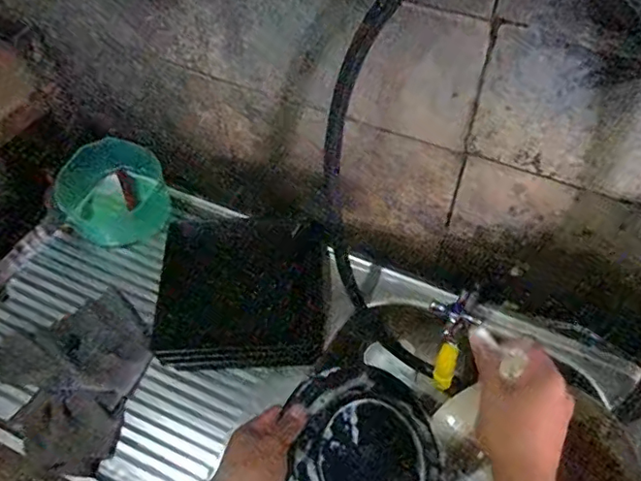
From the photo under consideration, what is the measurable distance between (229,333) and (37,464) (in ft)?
0.818

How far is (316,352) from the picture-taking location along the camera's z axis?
69.9cm

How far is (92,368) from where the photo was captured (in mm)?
670

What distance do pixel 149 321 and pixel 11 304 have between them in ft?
0.630

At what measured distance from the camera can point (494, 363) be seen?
479mm

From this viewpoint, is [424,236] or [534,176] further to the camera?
[424,236]

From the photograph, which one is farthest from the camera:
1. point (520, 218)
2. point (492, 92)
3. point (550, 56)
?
point (520, 218)

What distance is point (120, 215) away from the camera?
0.803m

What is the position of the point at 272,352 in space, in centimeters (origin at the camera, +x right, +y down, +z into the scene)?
(-6.2, 14.4, 70.5)

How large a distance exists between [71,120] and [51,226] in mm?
153

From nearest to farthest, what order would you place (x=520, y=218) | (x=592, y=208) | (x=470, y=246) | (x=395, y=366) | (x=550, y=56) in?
(x=550, y=56) → (x=592, y=208) → (x=520, y=218) → (x=470, y=246) → (x=395, y=366)

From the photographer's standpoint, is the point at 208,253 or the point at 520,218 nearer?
the point at 520,218

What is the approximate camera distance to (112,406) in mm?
660

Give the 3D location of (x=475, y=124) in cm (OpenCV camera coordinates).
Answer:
(14.9, -11.1, 51.6)

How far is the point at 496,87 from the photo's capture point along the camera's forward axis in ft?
1.547

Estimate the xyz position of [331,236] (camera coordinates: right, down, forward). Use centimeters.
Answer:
(1.5, -0.6, 71.6)

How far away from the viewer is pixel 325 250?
721mm

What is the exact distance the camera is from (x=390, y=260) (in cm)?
73.1

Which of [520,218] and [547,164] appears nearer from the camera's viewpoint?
[547,164]

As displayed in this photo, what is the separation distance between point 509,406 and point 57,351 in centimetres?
53.4

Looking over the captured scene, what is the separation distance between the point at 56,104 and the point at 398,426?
58.1 centimetres

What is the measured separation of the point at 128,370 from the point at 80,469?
0.116 m

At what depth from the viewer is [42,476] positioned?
61.6 centimetres
